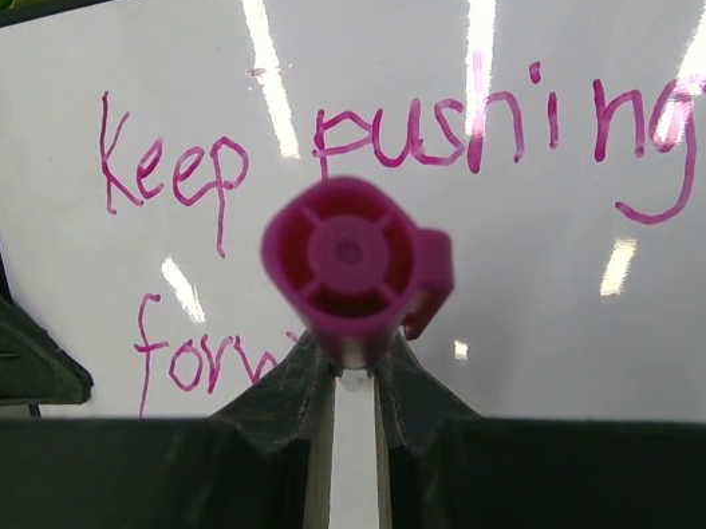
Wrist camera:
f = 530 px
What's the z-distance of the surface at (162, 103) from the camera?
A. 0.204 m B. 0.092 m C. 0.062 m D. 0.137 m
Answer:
A
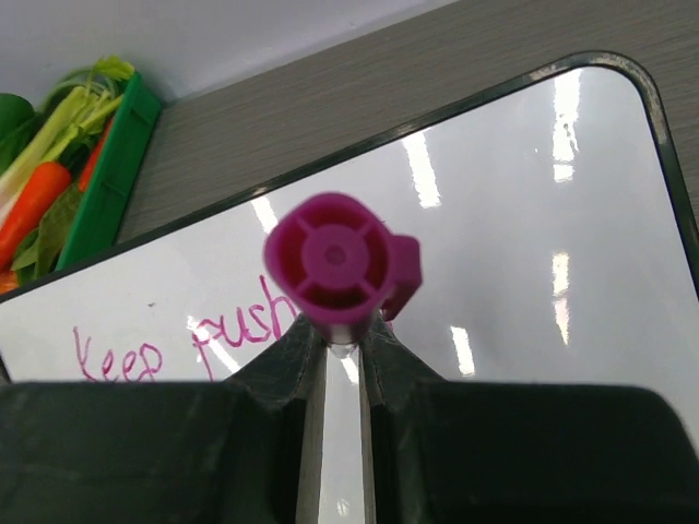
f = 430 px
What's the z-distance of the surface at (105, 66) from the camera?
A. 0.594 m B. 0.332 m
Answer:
A
